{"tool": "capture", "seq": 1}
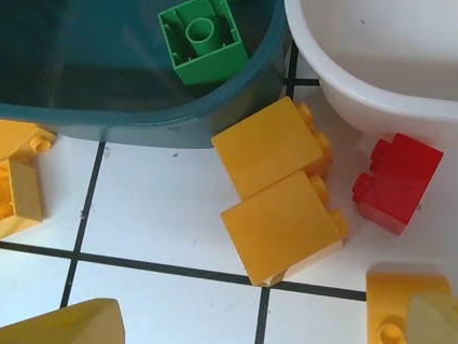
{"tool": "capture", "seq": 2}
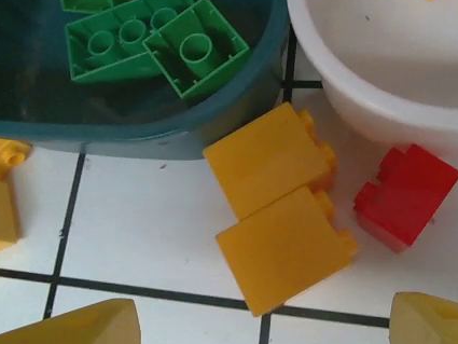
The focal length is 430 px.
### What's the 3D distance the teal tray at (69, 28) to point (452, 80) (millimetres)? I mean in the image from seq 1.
Approximately 217 mm

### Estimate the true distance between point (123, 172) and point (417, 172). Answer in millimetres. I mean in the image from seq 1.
Approximately 145 mm

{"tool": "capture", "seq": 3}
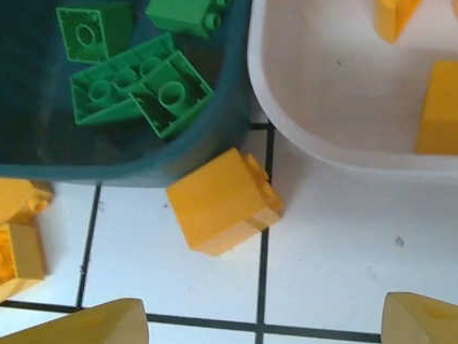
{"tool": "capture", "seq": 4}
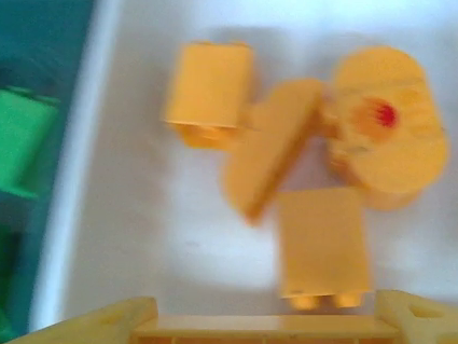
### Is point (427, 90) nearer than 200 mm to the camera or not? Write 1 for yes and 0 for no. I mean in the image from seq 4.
1

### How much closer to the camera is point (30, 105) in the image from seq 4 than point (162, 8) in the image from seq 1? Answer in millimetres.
55 mm

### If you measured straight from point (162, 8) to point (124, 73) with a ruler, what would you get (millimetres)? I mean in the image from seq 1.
Approximately 44 mm

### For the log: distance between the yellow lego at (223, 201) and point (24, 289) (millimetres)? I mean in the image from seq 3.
Approximately 132 mm

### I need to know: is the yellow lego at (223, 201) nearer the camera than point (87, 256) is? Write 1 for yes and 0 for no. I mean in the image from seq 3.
1

